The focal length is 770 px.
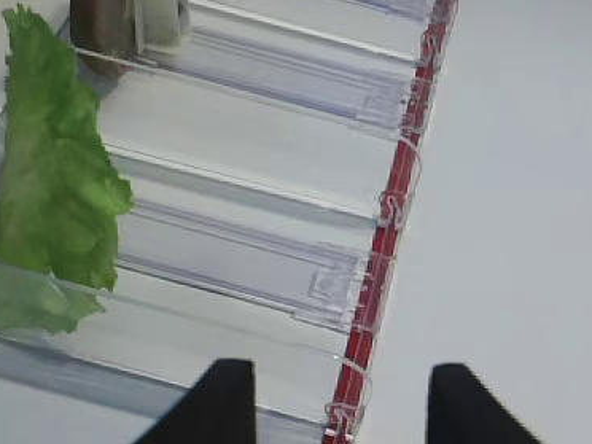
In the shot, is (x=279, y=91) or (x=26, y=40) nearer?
(x=26, y=40)

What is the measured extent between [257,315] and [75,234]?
3.38 inches

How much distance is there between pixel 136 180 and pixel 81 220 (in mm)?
96

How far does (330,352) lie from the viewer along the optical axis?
1.031 ft

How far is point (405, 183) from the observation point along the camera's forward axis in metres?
0.374

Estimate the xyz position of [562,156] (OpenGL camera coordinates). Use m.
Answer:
(0.138, 0.034, -0.395)

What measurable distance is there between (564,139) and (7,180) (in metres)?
0.271

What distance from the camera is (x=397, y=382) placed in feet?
1.016

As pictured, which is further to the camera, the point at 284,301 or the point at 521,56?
the point at 521,56

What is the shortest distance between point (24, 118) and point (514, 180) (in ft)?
0.748

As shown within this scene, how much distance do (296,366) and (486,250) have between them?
0.108 metres

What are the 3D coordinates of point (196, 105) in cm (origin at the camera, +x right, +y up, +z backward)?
(-4.9, 5.8, -39.3)

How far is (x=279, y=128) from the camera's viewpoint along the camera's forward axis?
15.31 inches

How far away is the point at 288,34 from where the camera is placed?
1.420 ft

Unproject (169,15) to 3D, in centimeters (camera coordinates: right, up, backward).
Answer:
(-6.0, 9.9, -38.3)

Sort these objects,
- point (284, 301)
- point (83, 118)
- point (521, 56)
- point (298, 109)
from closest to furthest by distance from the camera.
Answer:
point (83, 118) < point (284, 301) < point (298, 109) < point (521, 56)

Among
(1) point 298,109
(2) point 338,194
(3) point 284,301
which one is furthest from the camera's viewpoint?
(1) point 298,109

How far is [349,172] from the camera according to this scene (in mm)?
376

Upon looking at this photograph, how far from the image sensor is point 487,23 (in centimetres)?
45.6

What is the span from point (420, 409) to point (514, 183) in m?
0.135

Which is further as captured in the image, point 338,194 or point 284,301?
point 338,194

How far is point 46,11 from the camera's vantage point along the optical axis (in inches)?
16.72

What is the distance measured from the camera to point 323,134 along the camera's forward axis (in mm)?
389
